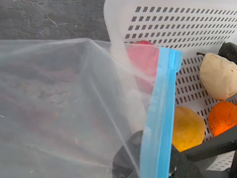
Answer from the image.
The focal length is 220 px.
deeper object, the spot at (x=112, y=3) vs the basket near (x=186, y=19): the basket near (x=186, y=19)
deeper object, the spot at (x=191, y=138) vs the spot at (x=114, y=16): the spot at (x=191, y=138)
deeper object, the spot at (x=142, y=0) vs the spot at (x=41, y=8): the spot at (x=41, y=8)
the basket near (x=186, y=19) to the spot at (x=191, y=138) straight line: 17 centimetres
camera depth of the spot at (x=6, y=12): 31 centimetres
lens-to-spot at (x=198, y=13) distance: 33 centimetres
